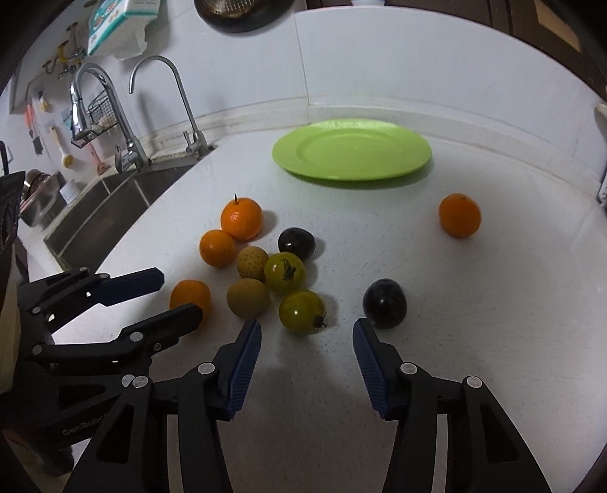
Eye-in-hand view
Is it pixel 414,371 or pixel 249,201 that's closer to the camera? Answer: pixel 414,371
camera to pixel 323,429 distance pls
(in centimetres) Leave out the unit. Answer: 10.5
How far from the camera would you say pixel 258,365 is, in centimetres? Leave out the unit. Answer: 13.5
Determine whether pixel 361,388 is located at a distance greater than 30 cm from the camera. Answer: No
